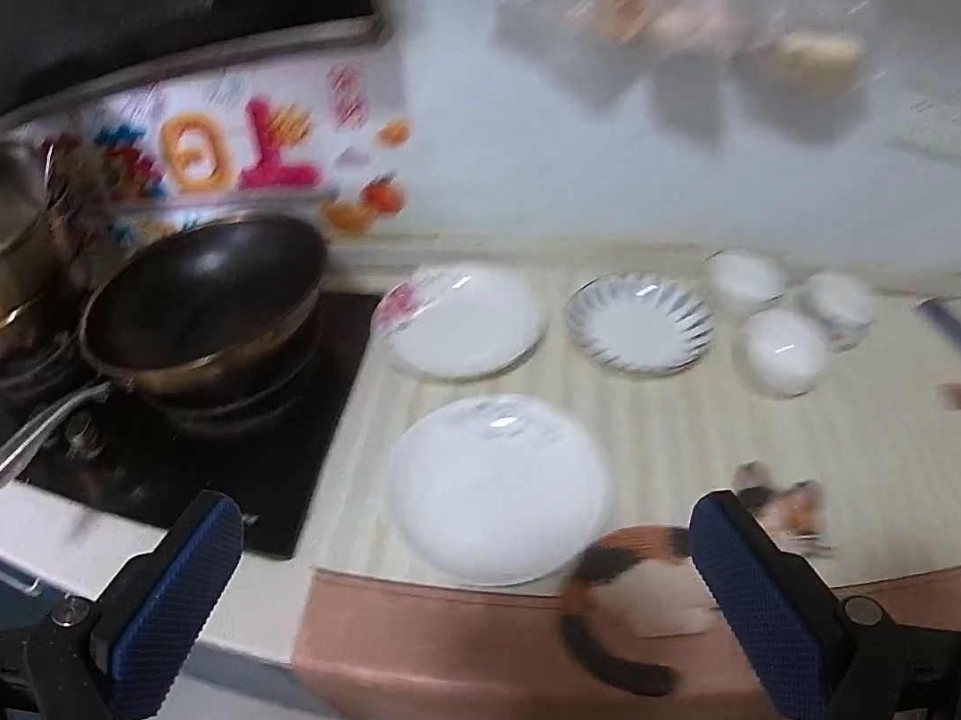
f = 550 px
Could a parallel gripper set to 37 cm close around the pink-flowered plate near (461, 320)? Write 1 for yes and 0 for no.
1
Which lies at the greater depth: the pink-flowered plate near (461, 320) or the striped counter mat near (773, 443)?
the pink-flowered plate
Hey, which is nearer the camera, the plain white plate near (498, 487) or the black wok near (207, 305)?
the plain white plate
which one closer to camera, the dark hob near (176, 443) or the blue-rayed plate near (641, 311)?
the dark hob
